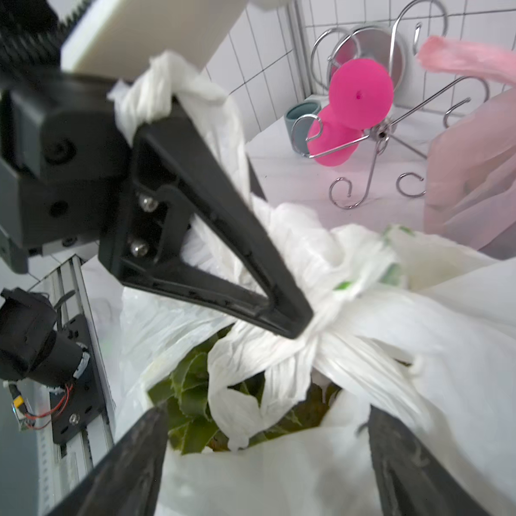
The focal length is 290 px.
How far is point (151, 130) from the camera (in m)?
0.088
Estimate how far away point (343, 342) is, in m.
0.107
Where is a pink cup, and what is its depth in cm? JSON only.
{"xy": [361, 90], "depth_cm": 34.4}
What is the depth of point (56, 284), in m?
0.601
